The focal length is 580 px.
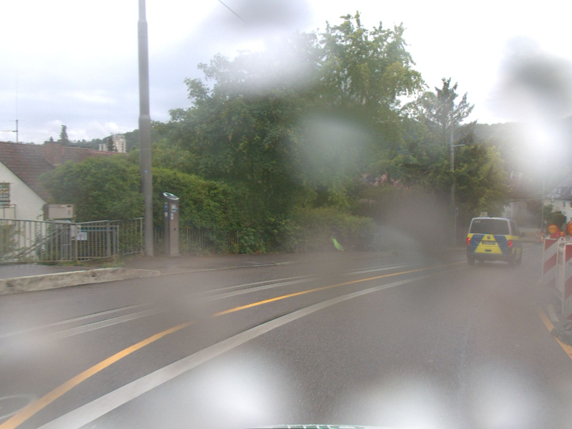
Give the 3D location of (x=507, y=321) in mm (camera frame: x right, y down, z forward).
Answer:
(3435, 1580, 8948)

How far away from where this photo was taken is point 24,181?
34.9 m

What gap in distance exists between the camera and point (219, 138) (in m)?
22.2

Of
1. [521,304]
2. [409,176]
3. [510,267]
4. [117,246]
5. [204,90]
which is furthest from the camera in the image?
[409,176]

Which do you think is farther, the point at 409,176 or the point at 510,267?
the point at 409,176

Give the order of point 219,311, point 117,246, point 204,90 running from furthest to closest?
point 204,90 > point 117,246 > point 219,311

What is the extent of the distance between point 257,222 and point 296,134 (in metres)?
3.59

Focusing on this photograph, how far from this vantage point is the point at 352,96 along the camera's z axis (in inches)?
1544

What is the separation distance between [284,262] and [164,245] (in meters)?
3.97

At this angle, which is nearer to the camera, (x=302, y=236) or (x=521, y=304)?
(x=521, y=304)

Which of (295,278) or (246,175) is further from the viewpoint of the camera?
(246,175)

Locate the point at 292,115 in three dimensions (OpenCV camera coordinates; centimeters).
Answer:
(25, -369, 2249)

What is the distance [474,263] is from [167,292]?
52.0 ft

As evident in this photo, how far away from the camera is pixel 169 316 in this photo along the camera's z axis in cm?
829

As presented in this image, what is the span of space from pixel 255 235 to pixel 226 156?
9.90 ft

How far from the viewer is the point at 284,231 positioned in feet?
77.3

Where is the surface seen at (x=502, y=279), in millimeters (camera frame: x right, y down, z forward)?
(6083, 1734, 16180)

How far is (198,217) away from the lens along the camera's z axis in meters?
18.6

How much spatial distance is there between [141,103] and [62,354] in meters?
11.5

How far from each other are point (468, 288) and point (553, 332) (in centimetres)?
529

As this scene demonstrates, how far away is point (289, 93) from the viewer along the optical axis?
71.5 feet

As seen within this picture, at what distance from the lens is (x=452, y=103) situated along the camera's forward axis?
165ft

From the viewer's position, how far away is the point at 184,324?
763 centimetres
